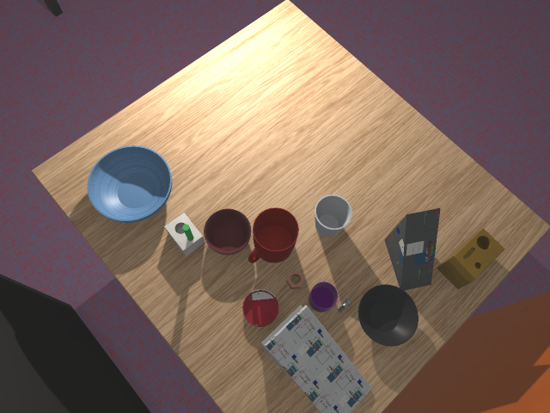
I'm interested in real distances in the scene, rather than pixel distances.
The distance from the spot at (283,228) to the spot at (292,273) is 99 millimetres.
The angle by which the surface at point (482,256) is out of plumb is 90°.
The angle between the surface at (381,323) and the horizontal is 0°.
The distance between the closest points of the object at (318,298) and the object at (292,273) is 21 millimetres.
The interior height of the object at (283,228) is 91 millimetres.
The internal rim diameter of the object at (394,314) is 112 millimetres.
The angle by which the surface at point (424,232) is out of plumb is 36°.
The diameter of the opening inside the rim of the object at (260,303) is 67 millimetres.
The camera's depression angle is 68°.
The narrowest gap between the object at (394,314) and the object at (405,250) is 22 millimetres.
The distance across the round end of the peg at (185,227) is 12 millimetres.
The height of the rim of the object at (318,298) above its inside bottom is 39 millimetres.
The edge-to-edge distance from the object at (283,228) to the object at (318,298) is 79 millimetres.
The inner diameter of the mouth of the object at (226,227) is 91 millimetres.
